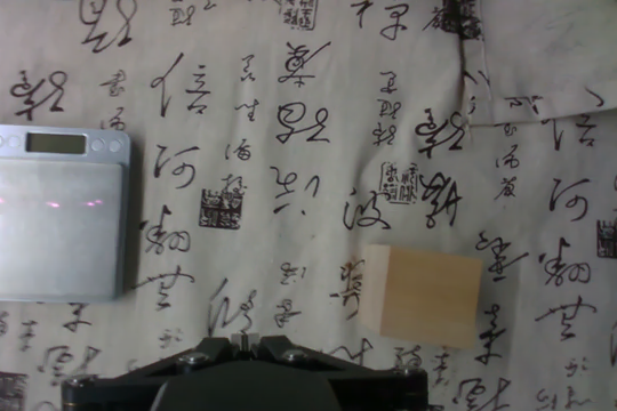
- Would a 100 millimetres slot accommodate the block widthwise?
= yes
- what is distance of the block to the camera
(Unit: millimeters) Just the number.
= 325
